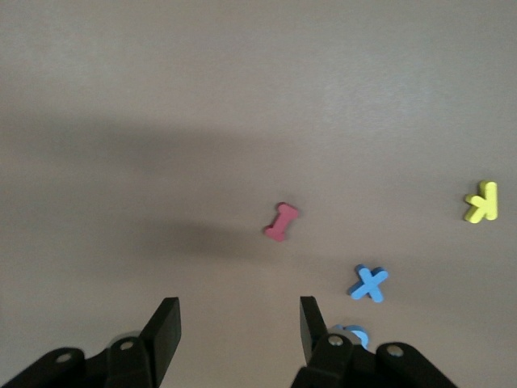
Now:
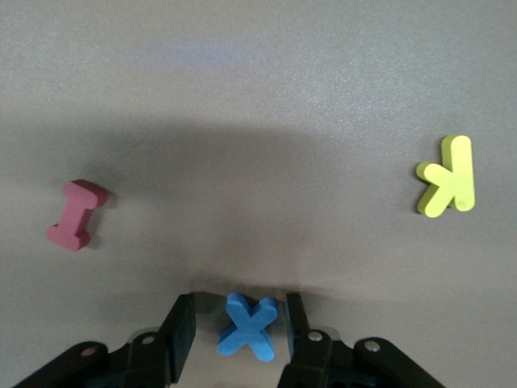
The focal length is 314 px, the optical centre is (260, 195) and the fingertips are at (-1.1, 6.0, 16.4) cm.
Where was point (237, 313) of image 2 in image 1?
[365, 274]
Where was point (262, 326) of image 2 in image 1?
[378, 282]
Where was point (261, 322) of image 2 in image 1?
[378, 280]
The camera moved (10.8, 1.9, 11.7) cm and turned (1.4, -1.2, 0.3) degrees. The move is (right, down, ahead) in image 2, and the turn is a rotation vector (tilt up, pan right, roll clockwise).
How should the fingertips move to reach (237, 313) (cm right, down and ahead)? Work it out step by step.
Match in image 1: (365, 274)
Lens distortion: small
Without the rotation = (365, 274) rotated by (-1.4, 1.2, -0.3) degrees = (374, 282)
Disparity in x = 374 - 237 = 137 px
Pixels from centre = 374 - 260 = 114 px
Depth = (focal length * move right - pixels from centre * move ahead) / disparity = (314 * 10.8 - 114 * 11.7) / 137 = (3391.2 - 1333.8) / 137 = 2057.4 / 137 = 15.0 cm
Right of the camera = (x - centre x) * depth / focal length = (237 - 260) * 15.0 / 314 = -1.1 cm
Down from the camera = (y - centre y) * depth / focal length = (313 - 195) * 15.0 / 314 = 5.6 cm
Offset = (right, down, depth) - fingertips = (-1.1, 5.6, 15.0) - (-1.1, 6.0, 16.4) = (0.0, -0.4, -1.4) cm
Between the fingers? yes
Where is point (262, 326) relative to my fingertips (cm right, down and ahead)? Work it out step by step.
Match in image 1: (378, 282)
Lens distortion: small
Without the rotation = (378, 282) rotated by (-1.4, 1.2, -0.3) degrees = (387, 290)
Disparity in x = 387 - 262 = 125 px
Pixels from centre = 387 - 260 = 127 px
Depth = (focal length * move right - pixels from centre * move ahead) / disparity = (314 * 10.8 - 127 * 11.7) / 125 = (3391.2 - 1485.9) / 125 = 1905.3 / 125 = 15.2 cm
Right of the camera = (x - centre x) * depth / focal length = (262 - 260) * 15.2 / 314 = 0.1 cm
Down from the camera = (y - centre y) * depth / focal length = (326 - 195) * 15.2 / 314 = 6.3 cm
Offset = (right, down, depth) - fingertips = (0.1, 6.3, 15.2) - (-1.1, 6.0, 16.4) = (1.2, 0.3, -1.2) cm
Between the fingers? yes
